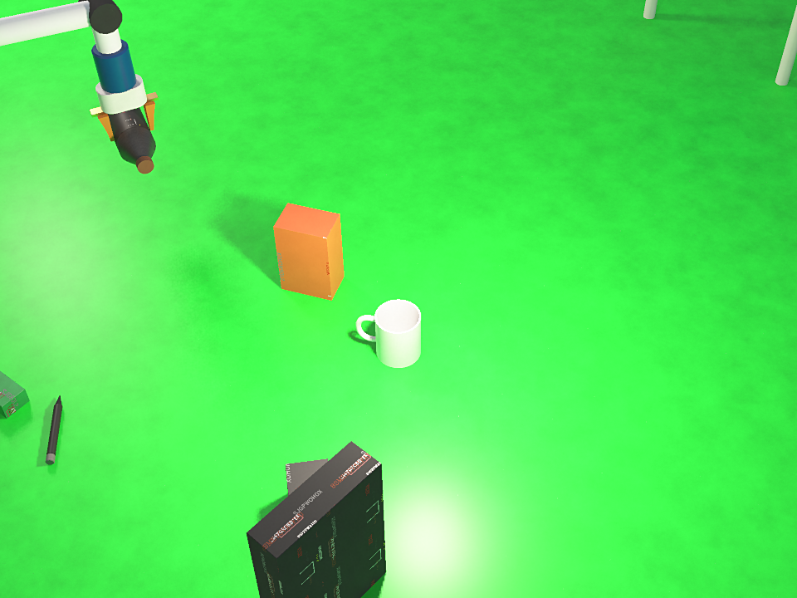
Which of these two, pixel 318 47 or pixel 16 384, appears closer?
pixel 16 384

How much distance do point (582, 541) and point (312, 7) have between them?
5.248ft

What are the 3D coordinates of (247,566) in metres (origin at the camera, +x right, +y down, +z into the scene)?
(-0.226, 0.402, 1.628)

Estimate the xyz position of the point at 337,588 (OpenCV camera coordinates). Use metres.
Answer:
(-0.085, 0.402, 1.508)

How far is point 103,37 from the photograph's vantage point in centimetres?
182.3

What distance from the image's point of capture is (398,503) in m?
1.702

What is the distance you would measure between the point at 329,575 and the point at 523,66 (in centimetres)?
144.5

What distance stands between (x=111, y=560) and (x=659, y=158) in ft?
4.469

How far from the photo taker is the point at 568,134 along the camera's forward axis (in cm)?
234.2

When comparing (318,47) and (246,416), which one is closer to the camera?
(246,416)

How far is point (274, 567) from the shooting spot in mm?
1347

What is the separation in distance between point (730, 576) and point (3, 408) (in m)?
1.191

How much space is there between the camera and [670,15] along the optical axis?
104.78 inches

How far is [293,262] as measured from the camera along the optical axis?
1.966 m

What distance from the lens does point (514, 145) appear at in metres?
2.317

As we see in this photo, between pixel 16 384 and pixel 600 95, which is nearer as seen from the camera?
pixel 16 384

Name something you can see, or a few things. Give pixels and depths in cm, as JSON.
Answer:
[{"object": "mug", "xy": [395, 343], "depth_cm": 184.7}]

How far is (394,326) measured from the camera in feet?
6.327
